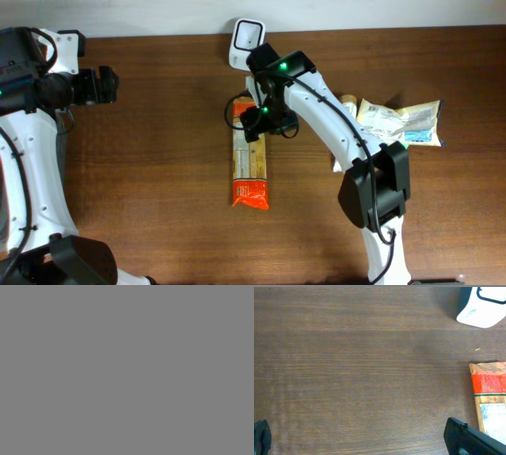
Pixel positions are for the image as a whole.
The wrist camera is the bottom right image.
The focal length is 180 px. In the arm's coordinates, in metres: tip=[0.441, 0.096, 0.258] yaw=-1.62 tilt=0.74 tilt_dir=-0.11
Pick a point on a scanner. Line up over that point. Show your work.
Scanner: pixel (486, 294)
Spot straight below the gripper: (350, 419)
Offset right in the picture: about 0.281 m
Offset up in the picture: about 0.257 m
Picture right, in the arm's axes = (cos(yaw), sin(yaw)) = (cos(-1.62), sin(-1.62)) = (-0.049, -0.999)
Picture up, in the arm's axes = (-sin(yaw), cos(yaw)) = (0.999, -0.049)
Move = offset right * picture right + offset up * picture up = 0.281 * (-0.049, -0.999) + 0.257 * (0.999, -0.049) = (0.243, -0.293) m
Target = tip + move = (0.441, 0.096) + (0.243, -0.293) = (0.684, -0.197) m
Distance to move = sqrt(0.243^2 + (-0.293)^2) = 0.381 m
Lined up before the move (within 0.02 m)? 0.381 >= 0.02, so no
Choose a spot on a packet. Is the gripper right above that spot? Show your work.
Packet: pixel (497, 406)
Spot straight below the gripper: (350, 419)
Offset right in the picture: about 0.296 m
Offset up in the picture: about 0.030 m
Picture right, in the arm's axes = (cos(yaw), sin(yaw)) = (cos(-1.62), sin(-1.62)) = (-0.049, -0.999)
Picture up, in the arm's axes = (-sin(yaw), cos(yaw)) = (0.999, -0.049)
Move = offset right * picture right + offset up * picture up = 0.296 * (-0.049, -0.999) + 0.030 * (0.999, -0.049) = (0.015, -0.297) m
Target = tip + move = (0.441, 0.096) + (0.015, -0.297) = (0.456, -0.201) m
Distance to move = sqrt(0.015^2 + (-0.297)^2) = 0.297 m
Lined up (within 0.02 m)? 0.297 >= 0.02, so no
